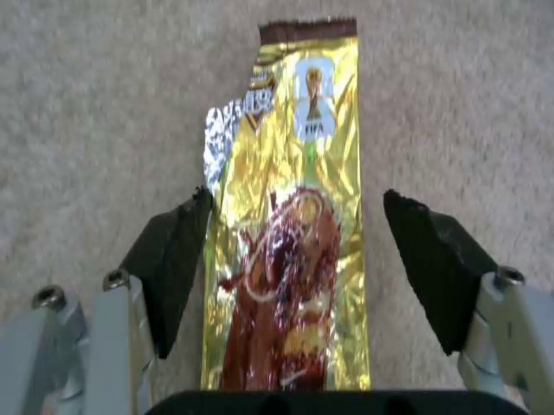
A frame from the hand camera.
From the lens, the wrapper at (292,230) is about 13.6cm away.
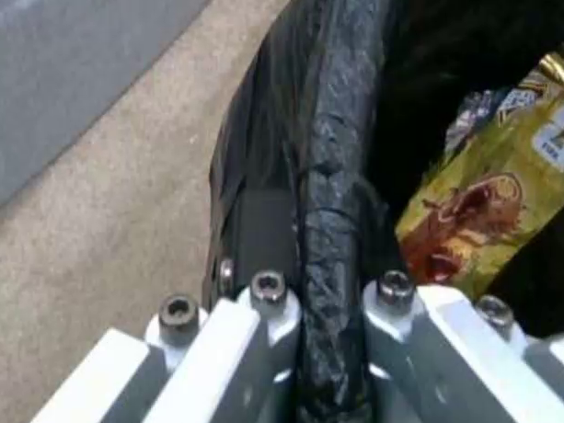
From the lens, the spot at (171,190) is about 53.2cm away.
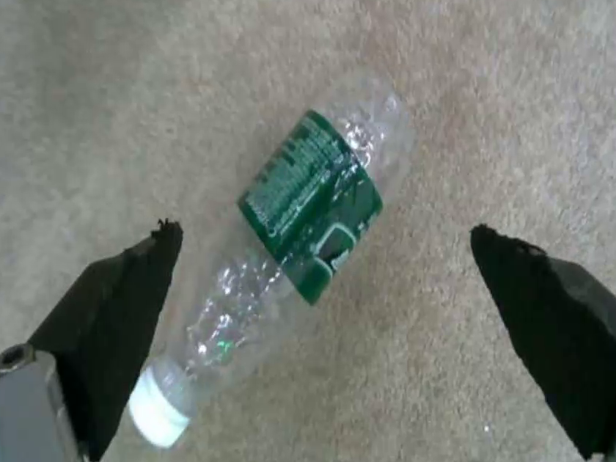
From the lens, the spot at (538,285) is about 9.5cm away.
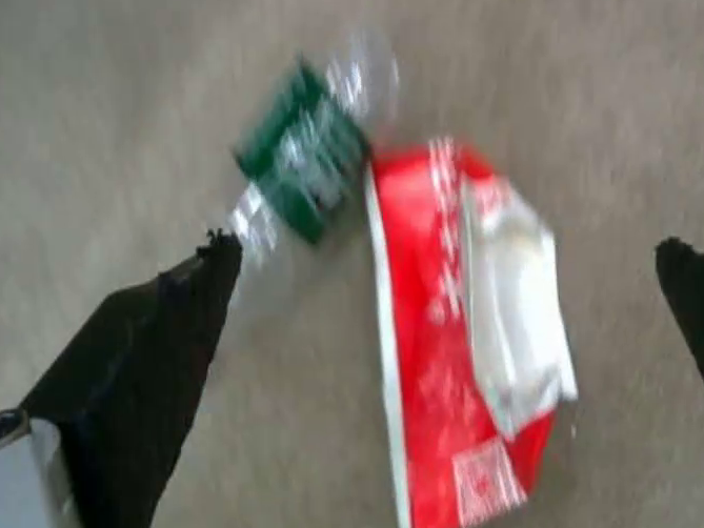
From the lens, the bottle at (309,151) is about 27.0cm away.
